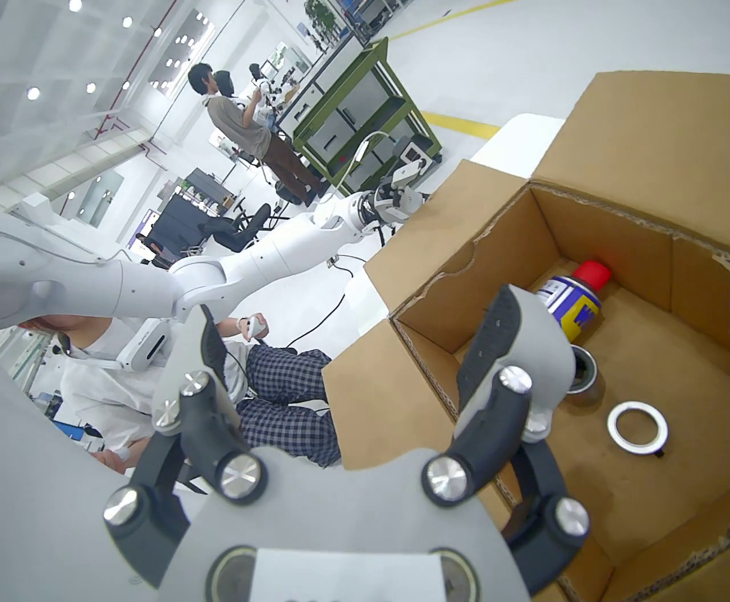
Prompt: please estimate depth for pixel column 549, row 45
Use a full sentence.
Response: In this image, the depth of pixel column 549, row 45 is roughly 1.607 meters.

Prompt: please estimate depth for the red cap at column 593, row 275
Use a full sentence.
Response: In this image, the depth of the red cap at column 593, row 275 is roughly 0.301 meters.

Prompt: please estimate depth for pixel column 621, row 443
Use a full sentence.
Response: In this image, the depth of pixel column 621, row 443 is roughly 0.242 meters.

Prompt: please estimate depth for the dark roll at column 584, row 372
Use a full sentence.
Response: In this image, the depth of the dark roll at column 584, row 372 is roughly 0.266 meters.

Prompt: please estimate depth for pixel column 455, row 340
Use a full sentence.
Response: In this image, the depth of pixel column 455, row 340 is roughly 0.431 meters.

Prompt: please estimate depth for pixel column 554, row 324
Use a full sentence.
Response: In this image, the depth of pixel column 554, row 324 is roughly 0.081 meters.

